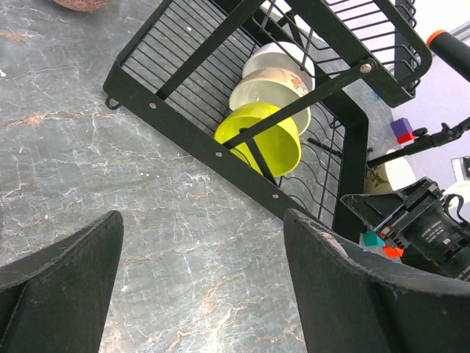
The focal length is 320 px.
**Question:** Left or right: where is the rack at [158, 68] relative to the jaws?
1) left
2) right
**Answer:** 1) left

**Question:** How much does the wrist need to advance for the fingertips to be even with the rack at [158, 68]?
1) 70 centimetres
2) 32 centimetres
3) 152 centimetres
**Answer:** 2) 32 centimetres

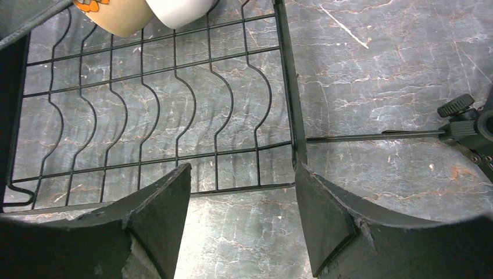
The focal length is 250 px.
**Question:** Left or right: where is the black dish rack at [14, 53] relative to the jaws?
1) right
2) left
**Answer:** 2) left

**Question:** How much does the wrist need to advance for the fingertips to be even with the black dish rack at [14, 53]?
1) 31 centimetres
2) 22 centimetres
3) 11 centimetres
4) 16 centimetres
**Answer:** 4) 16 centimetres

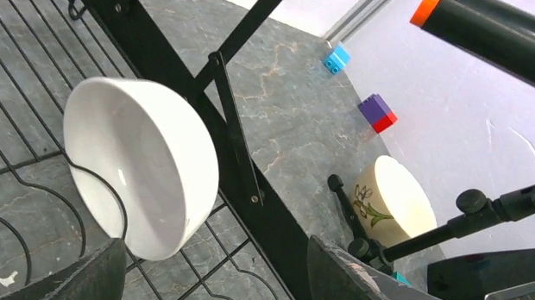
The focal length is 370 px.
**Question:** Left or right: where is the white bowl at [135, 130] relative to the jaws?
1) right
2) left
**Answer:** 2) left

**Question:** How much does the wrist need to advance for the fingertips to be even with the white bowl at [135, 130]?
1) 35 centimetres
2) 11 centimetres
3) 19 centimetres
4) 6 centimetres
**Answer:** 2) 11 centimetres

